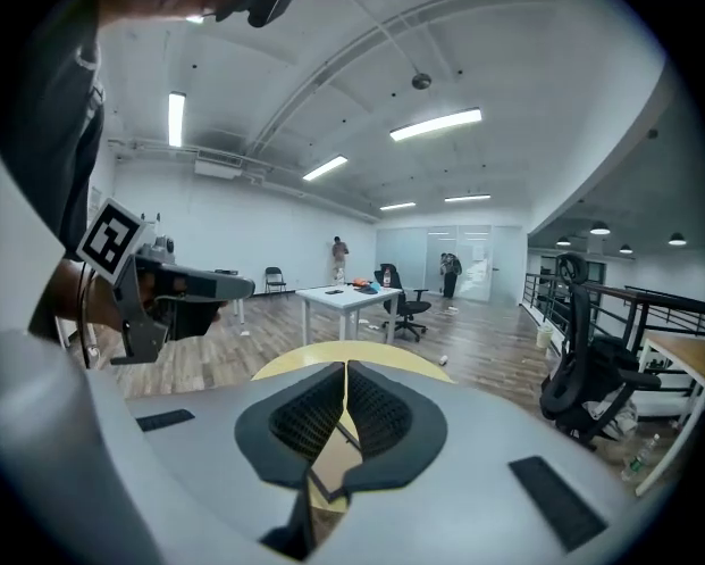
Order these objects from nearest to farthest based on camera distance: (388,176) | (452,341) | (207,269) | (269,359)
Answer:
(269,359) → (452,341) → (207,269) → (388,176)

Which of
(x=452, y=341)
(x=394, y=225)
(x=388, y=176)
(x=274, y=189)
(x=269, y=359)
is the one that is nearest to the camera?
(x=269, y=359)

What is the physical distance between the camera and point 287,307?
3499 millimetres

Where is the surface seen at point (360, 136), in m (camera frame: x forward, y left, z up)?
(2.938, -0.187, 3.033)

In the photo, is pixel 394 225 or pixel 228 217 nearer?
pixel 228 217

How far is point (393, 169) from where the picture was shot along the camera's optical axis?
168.30 inches

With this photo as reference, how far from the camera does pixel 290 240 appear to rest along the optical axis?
4.630 metres

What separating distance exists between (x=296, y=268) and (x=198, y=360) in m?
3.768

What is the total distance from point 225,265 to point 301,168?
326.9 cm

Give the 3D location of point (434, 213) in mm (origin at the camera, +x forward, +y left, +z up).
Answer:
(5351, -2815, 2358)

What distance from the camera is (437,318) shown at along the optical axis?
3134 millimetres

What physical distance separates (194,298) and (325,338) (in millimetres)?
2280

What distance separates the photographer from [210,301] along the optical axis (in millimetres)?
155

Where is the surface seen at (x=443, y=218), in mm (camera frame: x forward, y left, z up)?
(5186, -3048, 2108)

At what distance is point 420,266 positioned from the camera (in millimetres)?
5810

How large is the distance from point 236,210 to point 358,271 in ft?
15.253

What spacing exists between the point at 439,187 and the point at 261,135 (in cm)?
524.2

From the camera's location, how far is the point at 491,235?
4.329 m

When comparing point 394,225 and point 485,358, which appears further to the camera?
point 394,225

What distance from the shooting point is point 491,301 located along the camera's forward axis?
4.447 m

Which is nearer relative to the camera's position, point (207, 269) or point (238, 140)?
point (238, 140)

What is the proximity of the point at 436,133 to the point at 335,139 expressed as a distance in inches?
82.48

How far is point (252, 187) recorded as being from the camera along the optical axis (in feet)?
11.956
